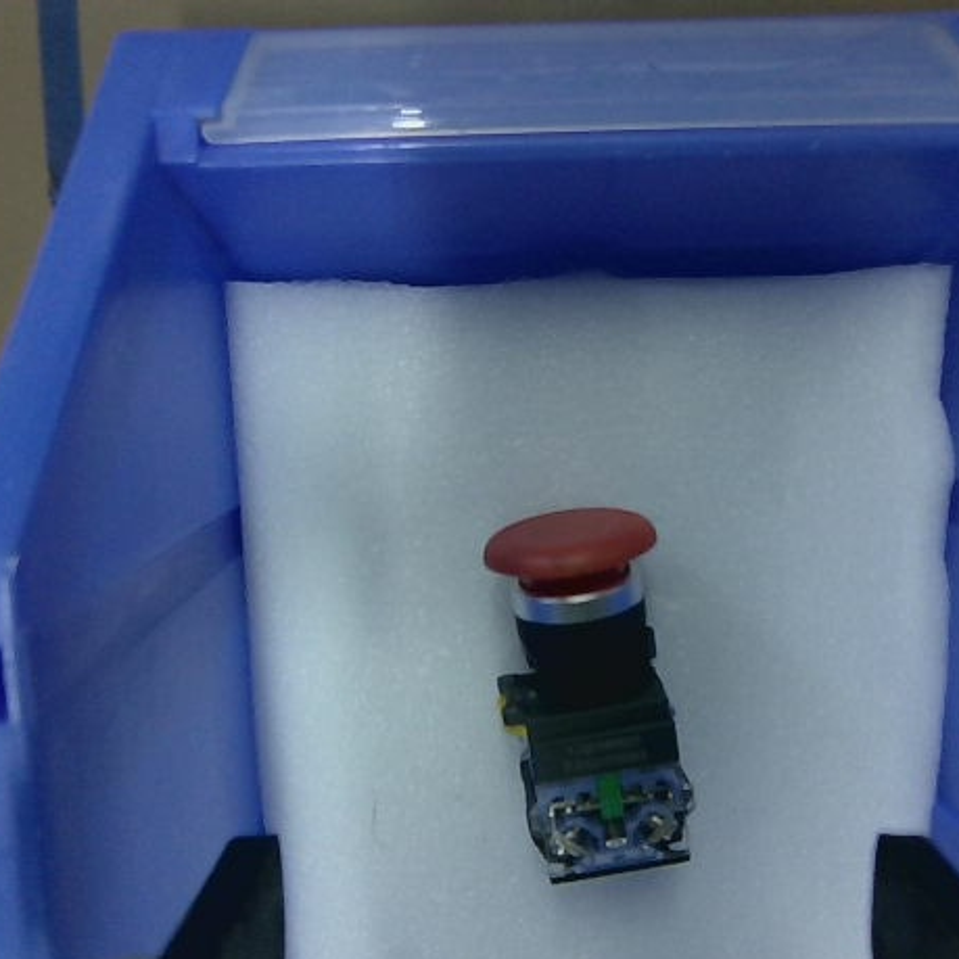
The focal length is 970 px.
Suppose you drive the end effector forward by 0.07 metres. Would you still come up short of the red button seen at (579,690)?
No.

